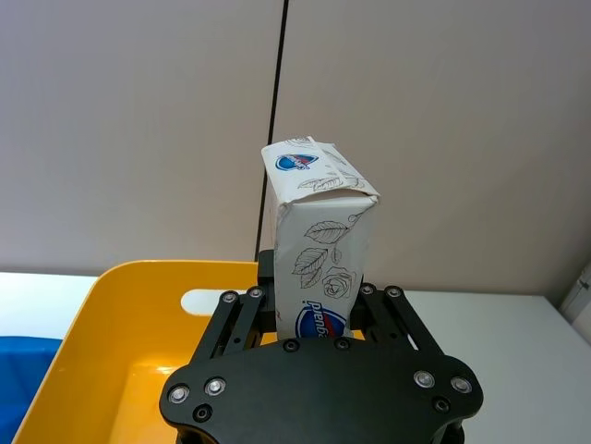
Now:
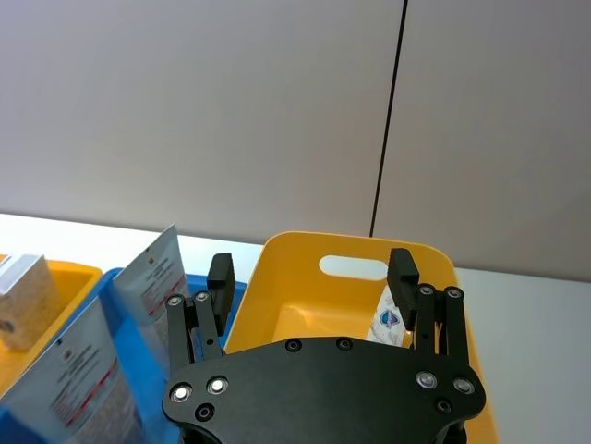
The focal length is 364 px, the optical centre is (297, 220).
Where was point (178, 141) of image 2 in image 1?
out of view
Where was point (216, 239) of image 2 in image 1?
[39, 273]
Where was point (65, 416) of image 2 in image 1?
out of view
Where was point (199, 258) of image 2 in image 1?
[5, 304]
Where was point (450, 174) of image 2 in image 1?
hidden
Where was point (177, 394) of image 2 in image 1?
on the gripper
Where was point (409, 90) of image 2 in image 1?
[293, 79]
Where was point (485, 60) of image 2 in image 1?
[376, 51]
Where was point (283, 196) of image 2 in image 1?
[137, 212]
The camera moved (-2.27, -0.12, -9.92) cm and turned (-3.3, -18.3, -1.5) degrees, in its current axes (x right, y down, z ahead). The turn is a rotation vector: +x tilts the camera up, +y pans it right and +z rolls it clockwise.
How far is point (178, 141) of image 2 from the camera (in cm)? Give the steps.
Match in image 1: out of view, so can't triangulate
Depth ≈ 50.6 cm
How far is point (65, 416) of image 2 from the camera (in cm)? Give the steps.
Match in image 1: out of view, so can't triangulate
Depth ≈ 23.6 cm
